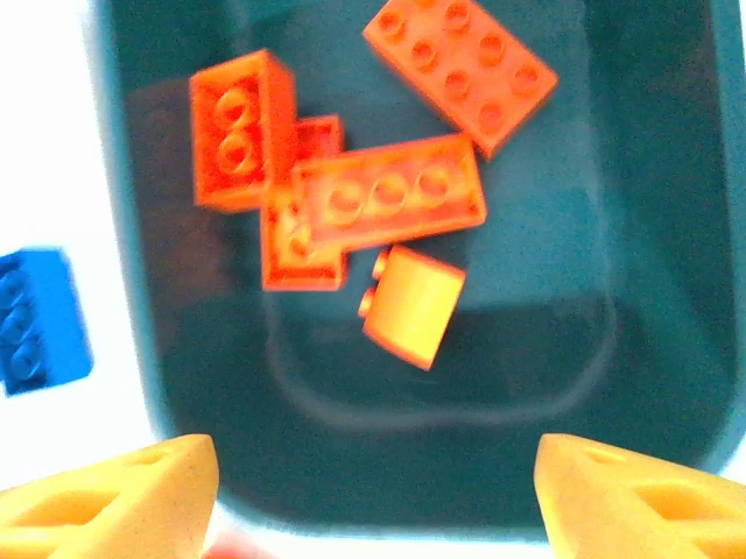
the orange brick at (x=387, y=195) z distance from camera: 0.163 metres
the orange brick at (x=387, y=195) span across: 0.033 metres
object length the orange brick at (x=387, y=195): 0.064 metres
